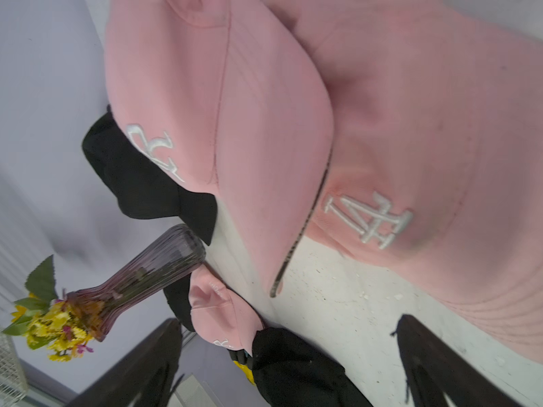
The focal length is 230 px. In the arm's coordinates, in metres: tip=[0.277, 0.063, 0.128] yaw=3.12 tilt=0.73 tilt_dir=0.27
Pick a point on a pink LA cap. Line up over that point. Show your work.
Pink LA cap: pixel (459, 128)
Going straight down, the gripper lands at: (394, 194)
Offset right in the image ≈ 0.023 m
Offset up in the image ≈ 0.064 m
Image right, in the arm's axes = (cos(yaw), sin(yaw)) = (cos(3.12), sin(3.12)) = (-1.000, 0.022)
Image up, in the arm's axes = (-sin(yaw), cos(yaw)) = (-0.022, -1.000)
Move = offset right * image right + offset up * image up = 0.023 * (-1.000, 0.022) + 0.064 * (-0.022, -1.000) = (-0.024, -0.063) m
Goal = tip + move = (0.277, 0.063) + (-0.024, -0.063) = (0.253, 0.000) m
Length of the move = sqrt((-0.024)^2 + (-0.063)^2) = 0.067 m
Lined up before moving (within 0.02 m)? 0.067 >= 0.02, so no
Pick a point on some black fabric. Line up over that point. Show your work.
Black fabric: pixel (298, 378)
Going straight down, the gripper lands at: (394, 194)
Offset right in the image ≈ -0.035 m
Offset up in the image ≈ -0.314 m
Image right, in the arm's axes = (cos(yaw), sin(yaw)) = (cos(3.12), sin(3.12)) = (-1.000, 0.022)
Image up, in the arm's axes = (-sin(yaw), cos(yaw)) = (-0.022, -1.000)
Move = offset right * image right + offset up * image up = -0.035 * (-1.000, 0.022) + (-0.314) * (-0.022, -1.000) = (0.042, 0.313) m
Goal = tip + move = (0.277, 0.063) + (0.042, 0.313) = (0.319, 0.376) m
Length of the move = sqrt(0.042^2 + 0.313^2) = 0.316 m
Lined up before moving (within 0.02 m)? 0.316 >= 0.02, so no
